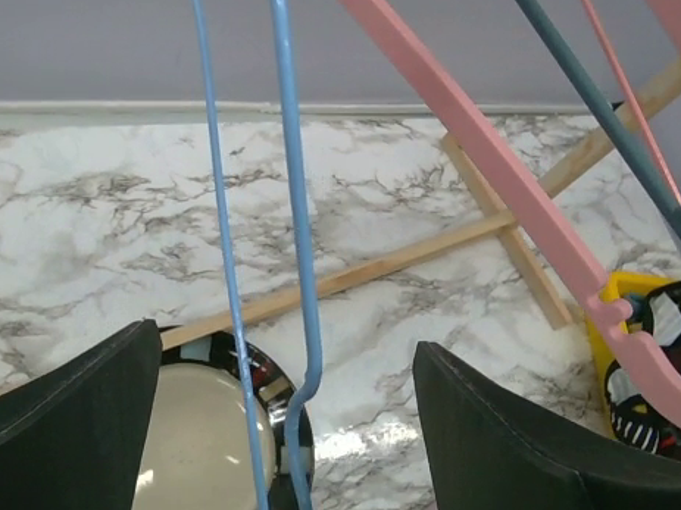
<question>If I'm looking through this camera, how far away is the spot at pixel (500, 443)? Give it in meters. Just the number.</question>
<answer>0.082</answer>
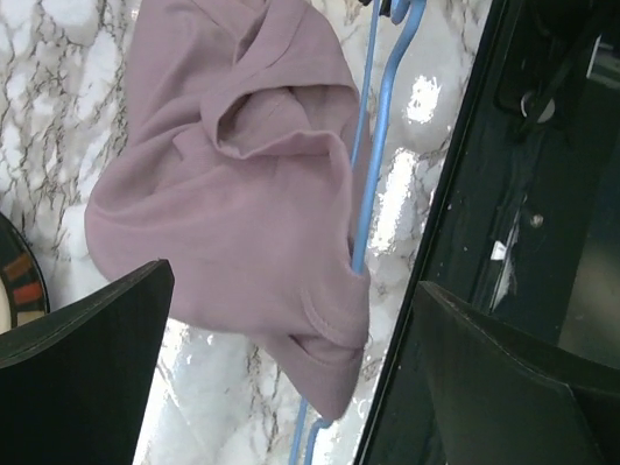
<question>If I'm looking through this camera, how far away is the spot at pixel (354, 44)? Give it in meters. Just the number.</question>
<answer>0.384</answer>
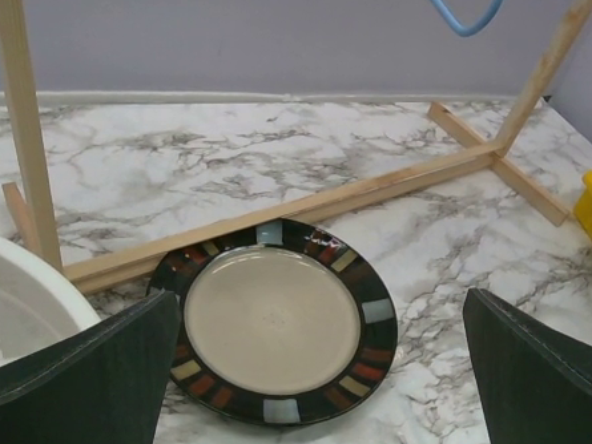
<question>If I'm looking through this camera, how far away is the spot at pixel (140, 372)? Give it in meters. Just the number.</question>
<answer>0.124</answer>
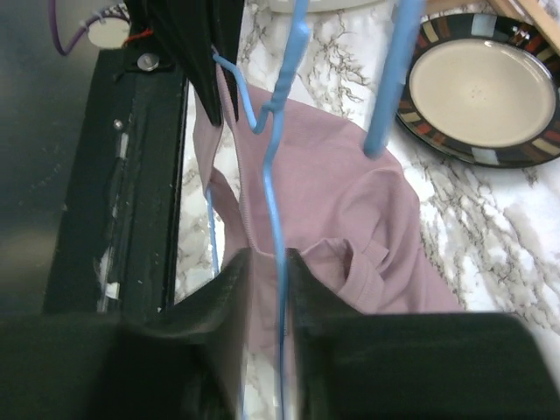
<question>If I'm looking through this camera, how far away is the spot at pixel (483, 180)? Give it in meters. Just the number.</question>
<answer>0.363</answer>
